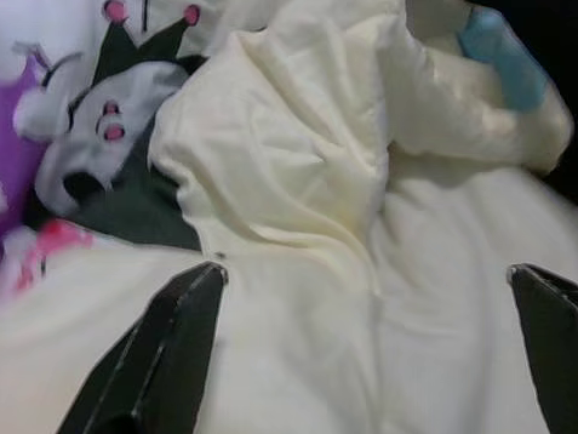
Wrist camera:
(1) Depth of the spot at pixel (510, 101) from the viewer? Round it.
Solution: It's roughly 34 cm from the lens.
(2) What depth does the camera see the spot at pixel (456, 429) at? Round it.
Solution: It's about 23 cm away.
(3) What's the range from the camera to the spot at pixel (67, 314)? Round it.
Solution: Roughly 16 cm from the viewpoint.
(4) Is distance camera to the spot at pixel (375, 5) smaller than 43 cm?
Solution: yep
